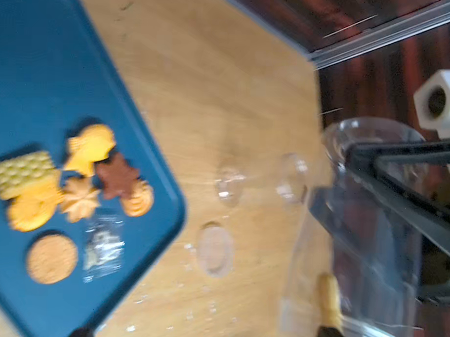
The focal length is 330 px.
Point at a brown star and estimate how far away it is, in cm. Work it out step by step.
Location: (117, 174)
Endpoints: (101, 181), (138, 170)
Apparent size = sqrt((138 - 101)^2 + (181 - 170)^2) = 39 px
Real size: about 4.5 cm
Depth = focal length * real size / apparent size = 330 * 4.5 / 39 = 38.1 cm
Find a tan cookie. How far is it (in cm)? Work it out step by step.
Location: (49, 264)
Endpoints: (27, 259), (77, 259)
Apparent size = 77 - 27 = 50 px
Real size: about 4.5 cm
Depth = focal length * real size / apparent size = 330 * 4.5 / 50 = 29.7 cm
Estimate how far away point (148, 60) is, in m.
0.44
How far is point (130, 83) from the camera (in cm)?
41.4
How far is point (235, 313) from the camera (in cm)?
49.5
